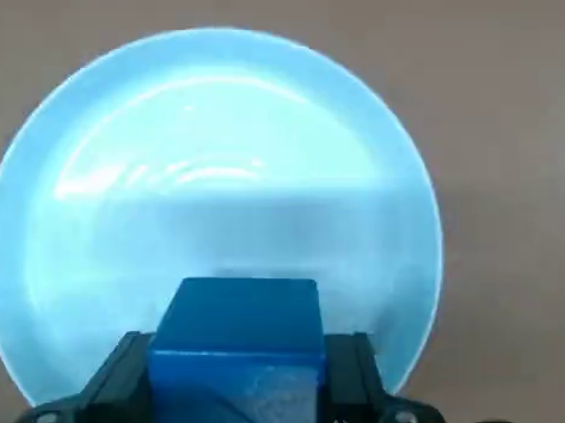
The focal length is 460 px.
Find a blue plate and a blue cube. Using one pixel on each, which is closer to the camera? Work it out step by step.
Blue plate: pixel (212, 154), depth ≈ 20.2 cm
Blue cube: pixel (234, 356), depth ≈ 11.7 cm
Compare the depths: 11.7 < 20.2
Answer: blue cube
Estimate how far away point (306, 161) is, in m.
0.21
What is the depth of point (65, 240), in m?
0.20
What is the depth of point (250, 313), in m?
0.14
